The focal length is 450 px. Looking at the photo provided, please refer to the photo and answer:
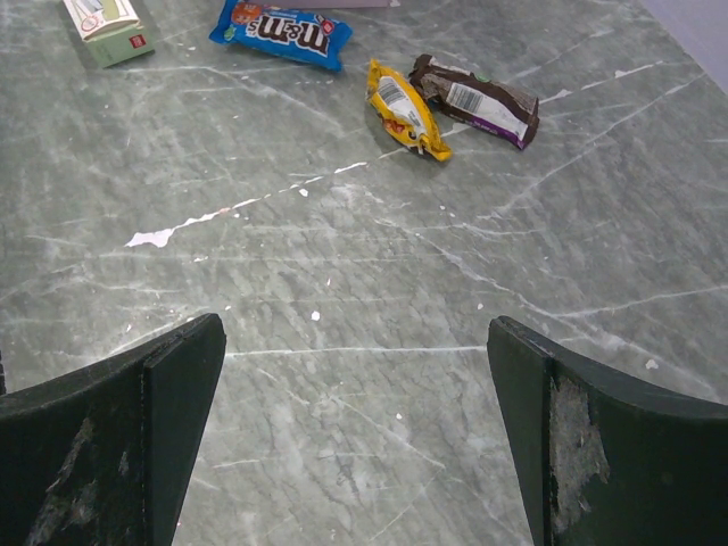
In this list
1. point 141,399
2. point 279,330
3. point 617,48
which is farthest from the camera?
point 617,48

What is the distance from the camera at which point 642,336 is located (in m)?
0.358

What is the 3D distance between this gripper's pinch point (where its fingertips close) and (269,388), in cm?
20.4

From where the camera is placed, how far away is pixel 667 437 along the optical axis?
6.3 centimetres

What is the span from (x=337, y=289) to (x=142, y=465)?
0.266 meters

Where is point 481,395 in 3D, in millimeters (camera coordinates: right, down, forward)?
(81, 94, 333)

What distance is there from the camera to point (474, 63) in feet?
1.510

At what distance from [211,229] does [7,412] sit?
1.061 ft

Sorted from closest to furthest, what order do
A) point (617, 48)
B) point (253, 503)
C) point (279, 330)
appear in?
1. point (253, 503)
2. point (279, 330)
3. point (617, 48)

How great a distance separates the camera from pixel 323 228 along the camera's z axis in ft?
1.241

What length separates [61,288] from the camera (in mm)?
347

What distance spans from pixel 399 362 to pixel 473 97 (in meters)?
0.248

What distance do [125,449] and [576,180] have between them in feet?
1.372

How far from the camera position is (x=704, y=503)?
0.060m

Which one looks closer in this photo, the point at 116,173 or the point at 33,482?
the point at 33,482

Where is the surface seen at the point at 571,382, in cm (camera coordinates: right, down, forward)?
(4.1, 2.3, 9.2)

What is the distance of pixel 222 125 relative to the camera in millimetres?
413

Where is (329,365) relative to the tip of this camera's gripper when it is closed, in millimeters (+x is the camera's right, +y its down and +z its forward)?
(-29, 55, 186)

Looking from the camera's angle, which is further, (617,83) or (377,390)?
(617,83)

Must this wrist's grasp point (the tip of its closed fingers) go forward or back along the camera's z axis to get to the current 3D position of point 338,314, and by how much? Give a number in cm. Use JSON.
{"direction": "forward", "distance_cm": 20.1}

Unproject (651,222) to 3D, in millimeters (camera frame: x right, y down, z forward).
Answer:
(251, -43, 399)

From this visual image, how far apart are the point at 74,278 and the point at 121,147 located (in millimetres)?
126

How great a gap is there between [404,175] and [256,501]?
0.927 feet

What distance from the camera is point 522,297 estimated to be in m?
0.365

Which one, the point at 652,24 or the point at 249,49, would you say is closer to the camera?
the point at 249,49

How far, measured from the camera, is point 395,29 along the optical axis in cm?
47.3

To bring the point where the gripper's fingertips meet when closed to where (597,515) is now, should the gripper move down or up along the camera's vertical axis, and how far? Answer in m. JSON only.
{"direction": "down", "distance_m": 0.029}
